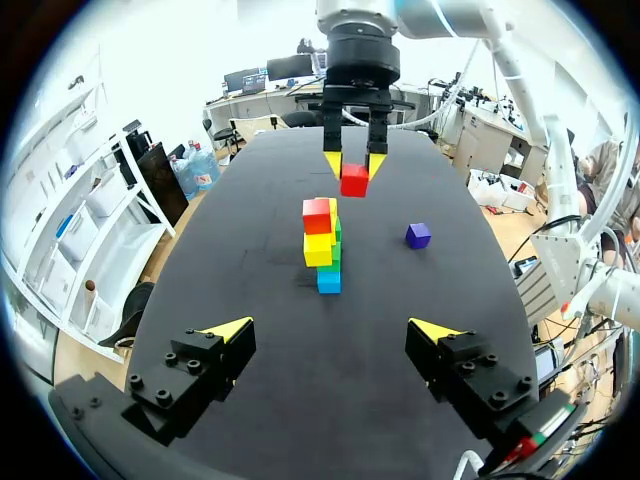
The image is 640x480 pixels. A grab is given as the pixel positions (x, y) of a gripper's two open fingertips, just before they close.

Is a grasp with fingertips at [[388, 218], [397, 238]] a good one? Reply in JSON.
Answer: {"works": false, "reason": "misses"}

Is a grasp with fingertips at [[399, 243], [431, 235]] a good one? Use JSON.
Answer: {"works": true}

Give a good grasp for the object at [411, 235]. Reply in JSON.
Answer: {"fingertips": [[404, 248], [433, 239]]}

